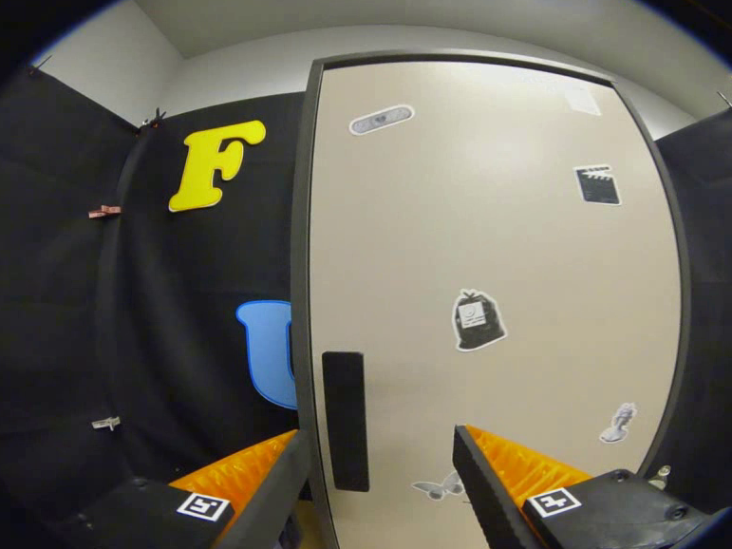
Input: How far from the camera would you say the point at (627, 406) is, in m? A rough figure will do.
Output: 0.19 metres
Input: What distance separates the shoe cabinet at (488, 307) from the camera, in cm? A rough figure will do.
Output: 23 centimetres
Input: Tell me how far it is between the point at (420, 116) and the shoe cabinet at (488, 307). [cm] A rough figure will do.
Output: 21 centimetres
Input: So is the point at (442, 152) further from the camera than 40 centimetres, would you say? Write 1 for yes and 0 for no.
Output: 0
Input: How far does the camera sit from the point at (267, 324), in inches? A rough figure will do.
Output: 27 inches
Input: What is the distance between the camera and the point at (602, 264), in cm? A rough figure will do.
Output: 22 centimetres
